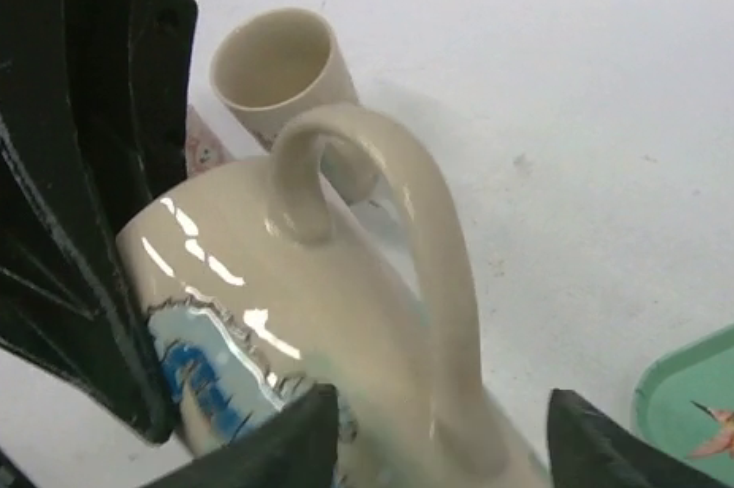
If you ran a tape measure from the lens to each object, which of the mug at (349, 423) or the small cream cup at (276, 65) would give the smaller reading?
The mug
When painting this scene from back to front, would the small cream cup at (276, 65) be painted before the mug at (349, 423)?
Yes
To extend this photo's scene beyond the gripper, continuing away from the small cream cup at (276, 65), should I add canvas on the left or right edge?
Right
